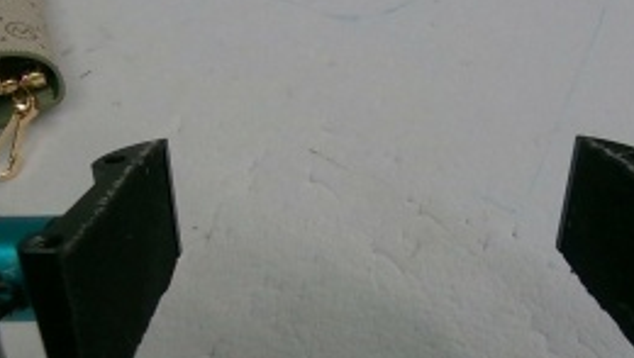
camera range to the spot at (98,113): 17.3 cm.
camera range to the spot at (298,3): 21.7 cm.
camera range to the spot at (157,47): 19.5 cm.
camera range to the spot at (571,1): 23.4 cm.
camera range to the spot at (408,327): 13.5 cm.
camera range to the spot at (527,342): 13.4 cm.
